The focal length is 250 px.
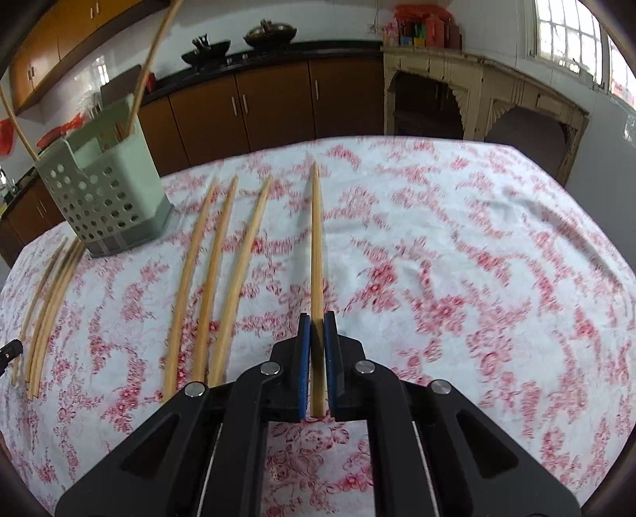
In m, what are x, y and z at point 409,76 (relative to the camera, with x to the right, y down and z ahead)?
(0.492, -0.972, 0.982)

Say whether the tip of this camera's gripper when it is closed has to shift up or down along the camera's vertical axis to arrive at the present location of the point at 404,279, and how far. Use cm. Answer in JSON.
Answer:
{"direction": "up", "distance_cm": 2.2}

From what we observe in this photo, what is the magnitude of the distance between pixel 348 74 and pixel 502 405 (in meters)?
1.399

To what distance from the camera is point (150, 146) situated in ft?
3.494

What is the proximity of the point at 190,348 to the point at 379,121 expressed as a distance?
4.835 feet

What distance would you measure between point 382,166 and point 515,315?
0.700ft

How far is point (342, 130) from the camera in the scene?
127.0 centimetres

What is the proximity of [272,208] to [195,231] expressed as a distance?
0.250ft

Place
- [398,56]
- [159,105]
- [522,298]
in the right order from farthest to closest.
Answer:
[159,105] > [398,56] > [522,298]

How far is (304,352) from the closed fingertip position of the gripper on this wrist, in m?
0.039

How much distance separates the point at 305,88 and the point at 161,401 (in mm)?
1350

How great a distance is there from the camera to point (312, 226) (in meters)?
0.193

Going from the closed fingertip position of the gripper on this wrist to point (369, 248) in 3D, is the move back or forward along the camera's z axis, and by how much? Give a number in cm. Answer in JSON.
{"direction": "forward", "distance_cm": 5.1}

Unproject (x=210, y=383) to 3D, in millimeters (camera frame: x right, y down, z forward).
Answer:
(-60, 70, 114)

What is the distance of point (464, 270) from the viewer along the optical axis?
158 mm

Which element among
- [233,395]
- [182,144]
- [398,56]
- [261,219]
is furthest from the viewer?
[182,144]

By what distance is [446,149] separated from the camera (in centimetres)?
30.7

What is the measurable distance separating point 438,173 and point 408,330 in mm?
209

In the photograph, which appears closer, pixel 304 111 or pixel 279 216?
pixel 279 216

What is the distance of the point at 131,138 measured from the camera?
151mm

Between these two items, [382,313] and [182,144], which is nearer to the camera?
[382,313]

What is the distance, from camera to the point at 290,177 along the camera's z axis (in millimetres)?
260

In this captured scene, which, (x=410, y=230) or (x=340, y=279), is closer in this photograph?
(x=340, y=279)

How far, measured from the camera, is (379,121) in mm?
1247

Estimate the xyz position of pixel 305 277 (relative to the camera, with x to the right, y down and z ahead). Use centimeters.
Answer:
(-0.8, 1.3, 16.6)

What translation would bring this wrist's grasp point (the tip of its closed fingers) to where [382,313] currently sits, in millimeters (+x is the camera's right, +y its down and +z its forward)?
(38, -3, 13)

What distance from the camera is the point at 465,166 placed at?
0.272 meters
